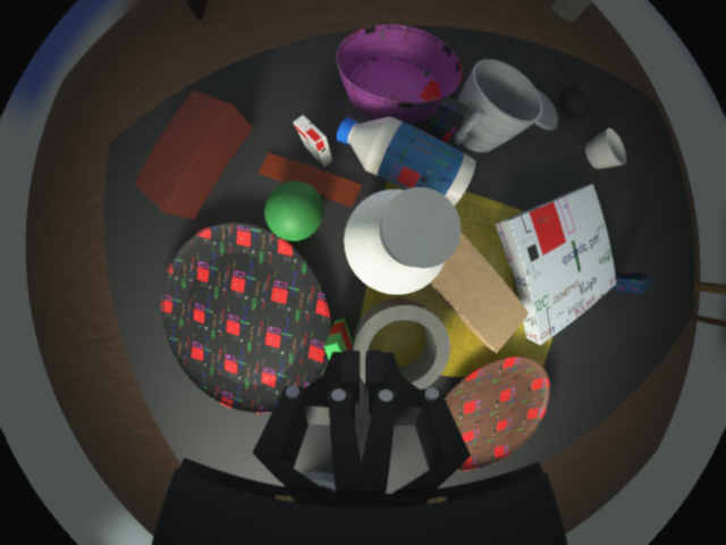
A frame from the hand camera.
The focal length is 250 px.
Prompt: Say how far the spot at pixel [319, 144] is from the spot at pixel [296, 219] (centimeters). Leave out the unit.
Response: 8.3

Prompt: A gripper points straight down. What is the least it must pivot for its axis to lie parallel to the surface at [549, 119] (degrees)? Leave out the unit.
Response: 89

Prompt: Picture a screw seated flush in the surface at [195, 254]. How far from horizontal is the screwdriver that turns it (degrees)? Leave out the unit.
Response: 70

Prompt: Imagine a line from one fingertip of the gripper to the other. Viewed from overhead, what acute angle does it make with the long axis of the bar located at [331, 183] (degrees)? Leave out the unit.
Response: 22

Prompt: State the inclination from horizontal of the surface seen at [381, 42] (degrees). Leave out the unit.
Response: 81

